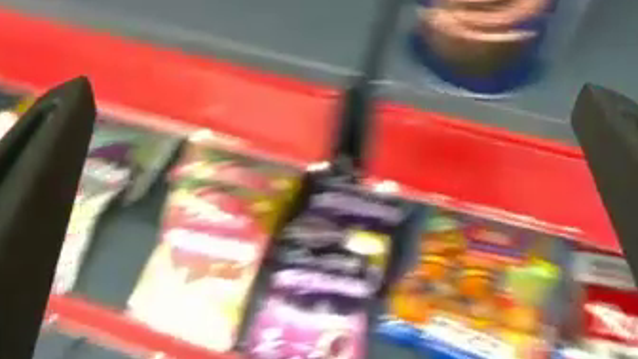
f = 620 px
Please tell me the depth of the shelf at pixel (160, 63) as seen from the camera. I need it in centimetres.
29.9

Which one is deeper in the image, the point at (331, 207) or the point at (126, 37)?
point at (331, 207)

Less than 100 centimeters from the camera: is that where the point at (302, 340) is?
Yes.

How far would I have to move to get from the point at (262, 192) to the shelf at pixel (160, 63) in a straight line? I need it in centimetres.
38.2

Can you tell how far the point at (580, 354) is from the camera? I need it in centimetres.
61.3

Measure how far the point at (450, 103) and the point at (580, 354) are from each other. I need it in centimetres.
44.2

So how far is the point at (126, 37) from the point at (331, 207)? I need it in centimetres.
41.5

Distance of the point at (462, 164) from the lens? I need it in centimetres.
26.8

